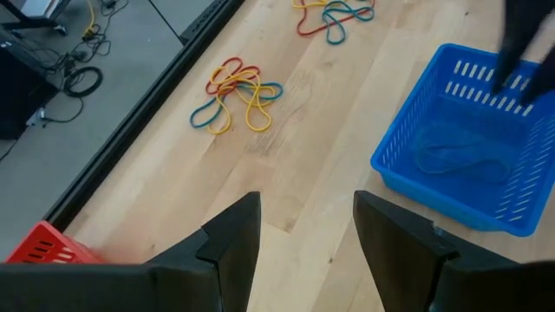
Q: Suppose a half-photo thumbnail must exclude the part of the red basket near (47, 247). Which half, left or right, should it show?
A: right
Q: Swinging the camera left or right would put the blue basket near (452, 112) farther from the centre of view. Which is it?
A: left
